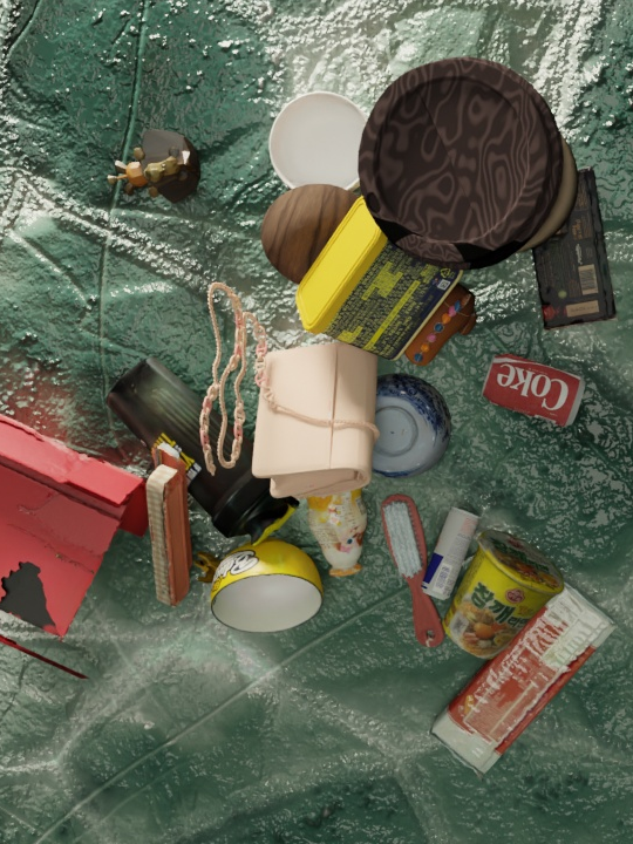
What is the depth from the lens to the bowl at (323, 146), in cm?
108.1
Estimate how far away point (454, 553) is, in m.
1.106
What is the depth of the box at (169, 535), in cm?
110.3
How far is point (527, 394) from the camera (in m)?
1.062
